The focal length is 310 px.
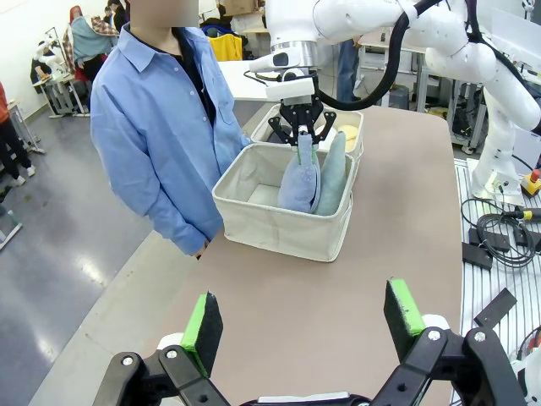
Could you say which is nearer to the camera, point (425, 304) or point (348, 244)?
point (425, 304)

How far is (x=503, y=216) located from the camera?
2.705ft

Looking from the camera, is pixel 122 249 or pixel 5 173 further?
pixel 5 173

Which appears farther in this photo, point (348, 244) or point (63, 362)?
point (63, 362)

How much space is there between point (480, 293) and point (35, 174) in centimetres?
414.9

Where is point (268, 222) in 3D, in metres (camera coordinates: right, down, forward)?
(-0.002, 0.033, 0.634)

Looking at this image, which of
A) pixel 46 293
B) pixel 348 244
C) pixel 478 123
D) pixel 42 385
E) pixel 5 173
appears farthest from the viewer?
pixel 5 173

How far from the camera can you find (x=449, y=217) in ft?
2.30

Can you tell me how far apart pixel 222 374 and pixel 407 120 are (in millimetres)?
1045

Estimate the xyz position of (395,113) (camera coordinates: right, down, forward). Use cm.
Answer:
(49.8, -36.5, 110.3)

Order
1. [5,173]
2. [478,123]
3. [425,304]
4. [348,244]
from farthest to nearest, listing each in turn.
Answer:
[5,173] → [478,123] → [348,244] → [425,304]

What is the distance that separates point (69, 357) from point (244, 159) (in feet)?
5.26

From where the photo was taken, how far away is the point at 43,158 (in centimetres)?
320.5

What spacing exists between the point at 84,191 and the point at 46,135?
2.25m

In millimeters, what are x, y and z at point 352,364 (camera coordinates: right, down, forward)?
(151, 285, 489)

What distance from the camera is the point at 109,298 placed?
165.9cm

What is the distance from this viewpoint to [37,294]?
5.666 feet

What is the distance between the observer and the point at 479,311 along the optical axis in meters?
0.64

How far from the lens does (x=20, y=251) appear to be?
81.13 inches

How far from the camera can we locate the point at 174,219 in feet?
2.39

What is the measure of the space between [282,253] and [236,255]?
0.11 m

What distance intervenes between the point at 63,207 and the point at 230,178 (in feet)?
8.16

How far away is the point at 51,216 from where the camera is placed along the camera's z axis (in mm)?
2349
